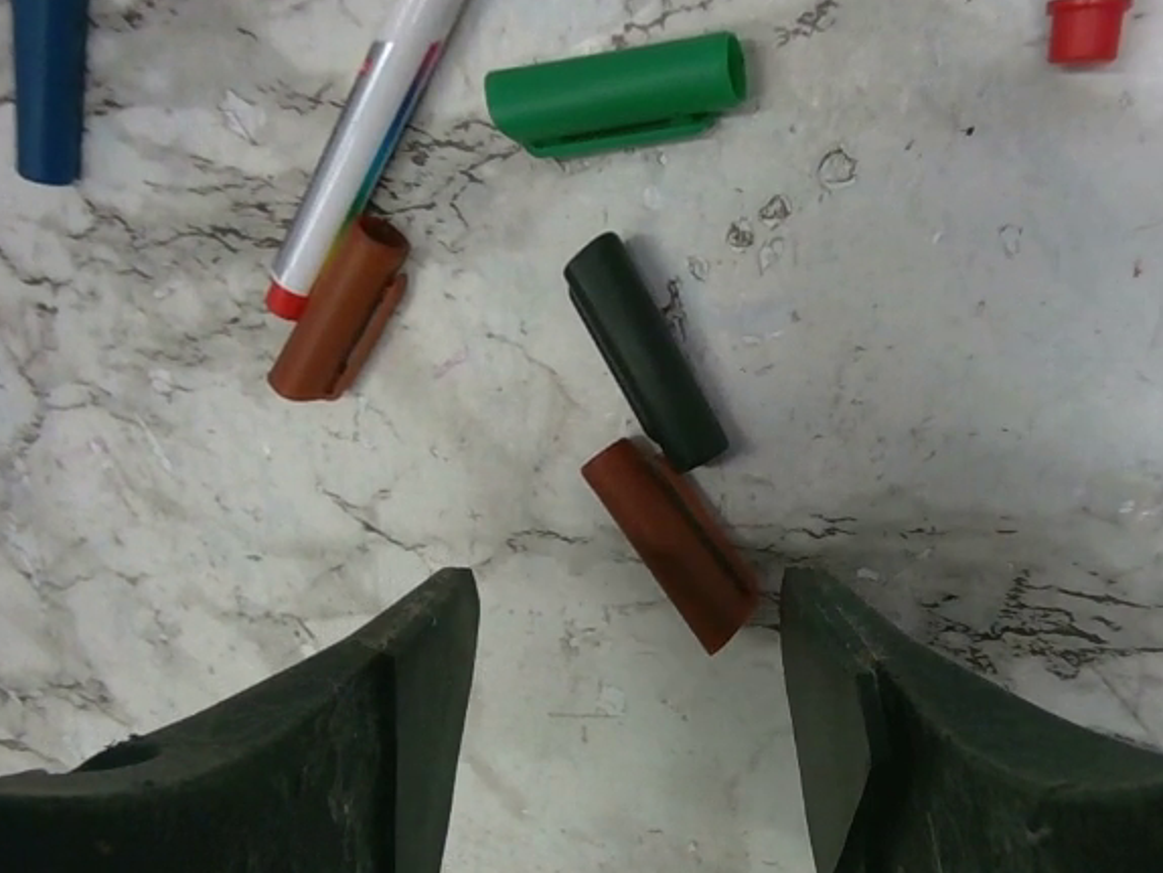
Query: Reading across the image the way English is read, which one comes later, the dark red cap seen at (1066, 55) or the blue cap seen at (47, 92)?
Options: the blue cap | the dark red cap
Result: the dark red cap
Query: Approaching the dark red cap seen at (1066, 55) to sweep it over to the green cap seen at (625, 98): come at it from the left or right, in camera terms?
Options: right | left
Result: right
Query: Would moving the blue cap seen at (47, 92) rightward in the camera view bring it horizontally closer to the green cap seen at (625, 98)?
Options: yes | no
Result: yes
